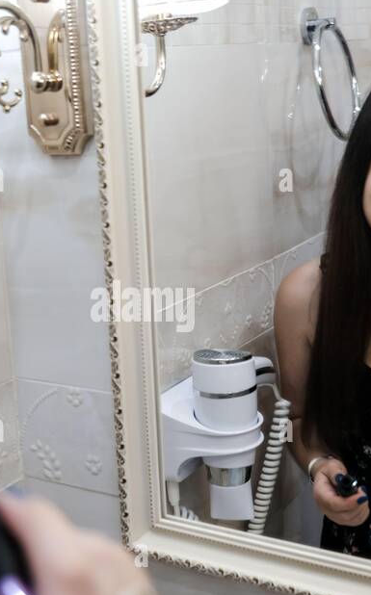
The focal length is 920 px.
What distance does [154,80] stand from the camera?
78cm

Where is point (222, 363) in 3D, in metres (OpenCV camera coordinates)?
(0.03, 0.06, 0.79)

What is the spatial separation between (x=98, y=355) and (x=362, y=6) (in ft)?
1.26

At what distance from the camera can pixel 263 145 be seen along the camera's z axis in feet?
2.41

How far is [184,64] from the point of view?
77cm

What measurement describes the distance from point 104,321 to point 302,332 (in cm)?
19

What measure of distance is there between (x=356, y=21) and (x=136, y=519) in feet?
1.57

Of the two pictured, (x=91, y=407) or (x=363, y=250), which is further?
(x=91, y=407)

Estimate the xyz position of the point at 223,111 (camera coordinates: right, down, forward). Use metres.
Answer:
(0.03, -0.15, 0.76)

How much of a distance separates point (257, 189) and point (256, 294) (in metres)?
0.09

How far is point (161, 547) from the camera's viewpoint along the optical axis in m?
0.85

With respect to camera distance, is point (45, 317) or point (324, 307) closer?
point (324, 307)

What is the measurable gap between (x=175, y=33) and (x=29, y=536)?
52cm

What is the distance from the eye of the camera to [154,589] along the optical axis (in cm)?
87

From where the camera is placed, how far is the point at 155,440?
0.85 metres

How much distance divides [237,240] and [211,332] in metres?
0.08

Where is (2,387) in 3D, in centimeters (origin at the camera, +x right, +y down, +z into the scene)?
(-17, 9, 86)

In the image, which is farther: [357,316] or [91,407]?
[91,407]

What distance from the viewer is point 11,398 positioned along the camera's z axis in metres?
0.88

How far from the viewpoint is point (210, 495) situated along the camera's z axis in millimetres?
834

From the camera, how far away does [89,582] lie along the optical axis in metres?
0.34
